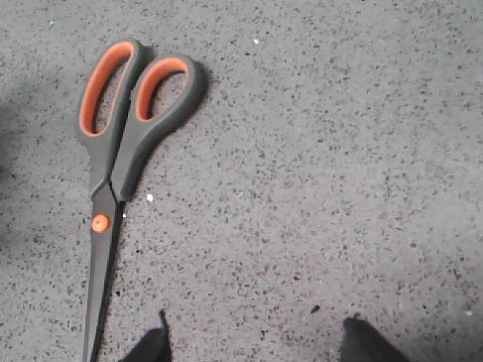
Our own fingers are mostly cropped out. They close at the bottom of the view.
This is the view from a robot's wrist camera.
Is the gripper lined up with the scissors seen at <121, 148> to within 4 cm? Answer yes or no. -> no
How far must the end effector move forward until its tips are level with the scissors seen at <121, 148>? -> 0.178 m
